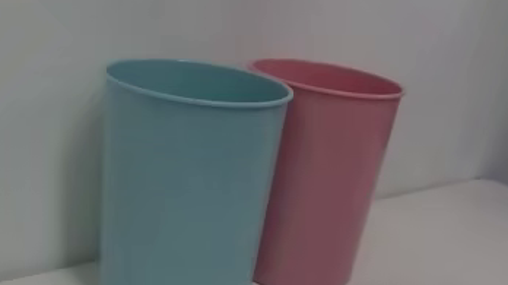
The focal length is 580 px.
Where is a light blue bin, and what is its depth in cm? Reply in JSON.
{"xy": [187, 174], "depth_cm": 44.1}
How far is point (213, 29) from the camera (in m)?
0.597
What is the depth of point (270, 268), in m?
0.603
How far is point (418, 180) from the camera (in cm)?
94.1
